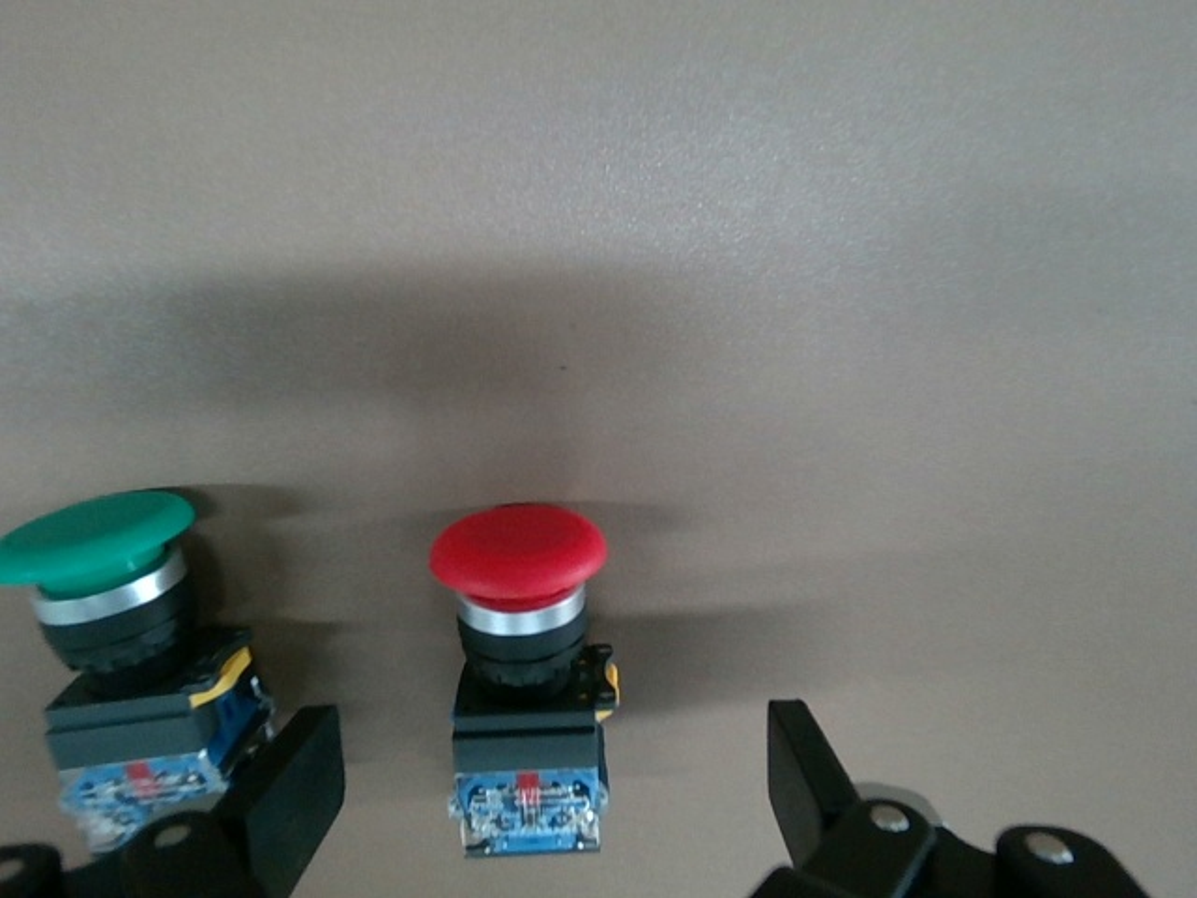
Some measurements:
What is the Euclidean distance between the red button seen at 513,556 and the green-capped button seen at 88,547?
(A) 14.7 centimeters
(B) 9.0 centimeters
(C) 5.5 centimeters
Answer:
(B) 9.0 centimeters
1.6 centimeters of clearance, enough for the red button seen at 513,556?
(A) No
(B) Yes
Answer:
(A) No
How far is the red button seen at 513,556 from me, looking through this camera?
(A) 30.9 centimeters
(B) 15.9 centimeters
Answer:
(B) 15.9 centimeters
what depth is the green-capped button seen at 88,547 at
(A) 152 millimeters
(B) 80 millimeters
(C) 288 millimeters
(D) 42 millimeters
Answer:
(A) 152 millimeters
